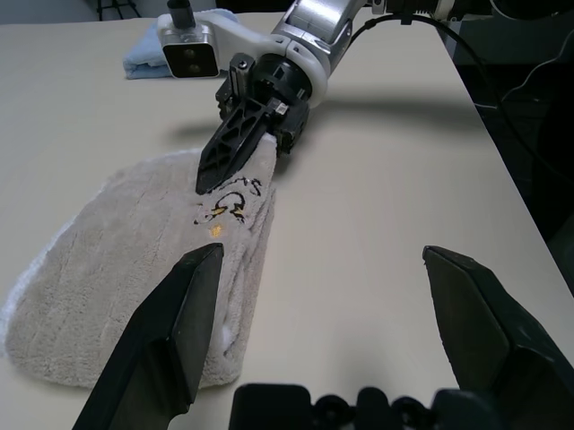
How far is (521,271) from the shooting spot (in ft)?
0.69

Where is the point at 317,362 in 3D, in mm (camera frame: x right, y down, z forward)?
(15, 73, 179)

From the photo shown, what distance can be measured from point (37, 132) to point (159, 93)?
13.5 cm

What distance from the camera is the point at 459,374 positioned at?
0.09 m

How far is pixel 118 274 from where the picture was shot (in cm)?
21.7

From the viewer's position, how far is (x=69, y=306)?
205mm

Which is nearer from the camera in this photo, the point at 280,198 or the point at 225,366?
the point at 225,366

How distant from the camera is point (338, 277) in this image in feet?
0.71

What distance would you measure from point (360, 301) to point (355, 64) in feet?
1.13

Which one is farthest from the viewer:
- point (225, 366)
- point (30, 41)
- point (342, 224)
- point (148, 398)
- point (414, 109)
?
point (30, 41)

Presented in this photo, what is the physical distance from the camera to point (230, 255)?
205mm

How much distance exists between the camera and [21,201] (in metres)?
0.29

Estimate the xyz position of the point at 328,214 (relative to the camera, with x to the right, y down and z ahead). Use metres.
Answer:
(0.030, -0.003, 0.254)

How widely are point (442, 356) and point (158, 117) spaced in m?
0.34

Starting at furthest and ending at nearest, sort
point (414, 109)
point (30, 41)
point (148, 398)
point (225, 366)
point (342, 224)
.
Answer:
point (30, 41) > point (414, 109) > point (342, 224) > point (225, 366) > point (148, 398)

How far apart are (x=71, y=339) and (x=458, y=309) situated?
0.635 ft

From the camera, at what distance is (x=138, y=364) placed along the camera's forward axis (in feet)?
0.23

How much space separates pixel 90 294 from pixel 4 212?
0.14 meters

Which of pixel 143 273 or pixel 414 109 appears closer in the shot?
pixel 143 273

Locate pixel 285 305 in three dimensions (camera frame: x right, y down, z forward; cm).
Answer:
(-0.1, 5.0, 20.4)

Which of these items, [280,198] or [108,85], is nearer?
[280,198]

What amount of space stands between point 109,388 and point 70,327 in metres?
0.16

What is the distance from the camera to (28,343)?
191 mm
